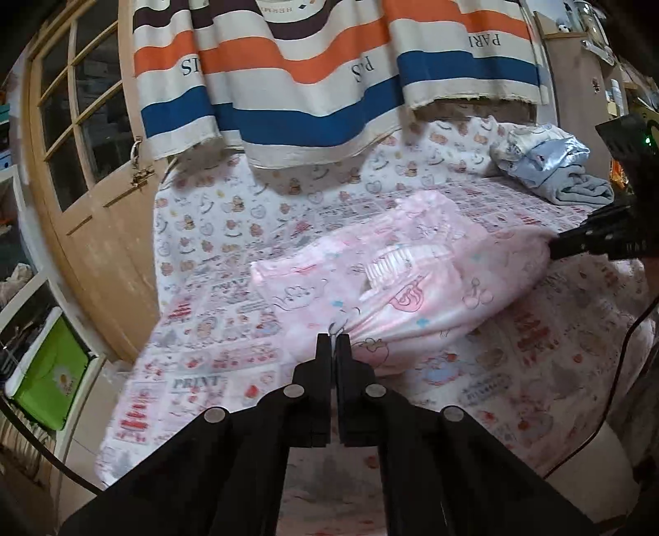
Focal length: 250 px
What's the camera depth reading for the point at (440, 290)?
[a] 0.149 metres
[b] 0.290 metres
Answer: [a] 0.149 metres
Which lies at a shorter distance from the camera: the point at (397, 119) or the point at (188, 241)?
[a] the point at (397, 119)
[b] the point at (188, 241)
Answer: [a] the point at (397, 119)
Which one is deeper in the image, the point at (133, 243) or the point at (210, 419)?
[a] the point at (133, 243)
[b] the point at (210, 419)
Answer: [a] the point at (133, 243)
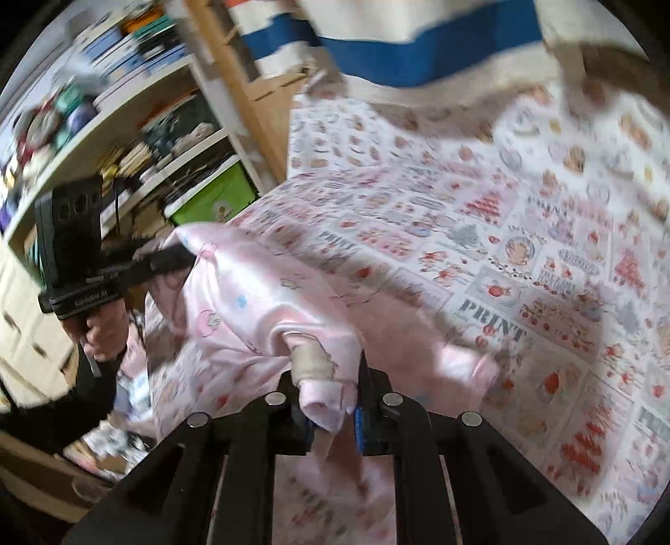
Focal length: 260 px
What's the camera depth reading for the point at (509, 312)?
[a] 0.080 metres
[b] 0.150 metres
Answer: [b] 0.150 metres
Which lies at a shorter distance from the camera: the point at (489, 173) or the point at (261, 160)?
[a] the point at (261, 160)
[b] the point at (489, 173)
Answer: [b] the point at (489, 173)
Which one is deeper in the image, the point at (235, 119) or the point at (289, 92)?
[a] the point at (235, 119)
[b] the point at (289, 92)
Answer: [a] the point at (235, 119)
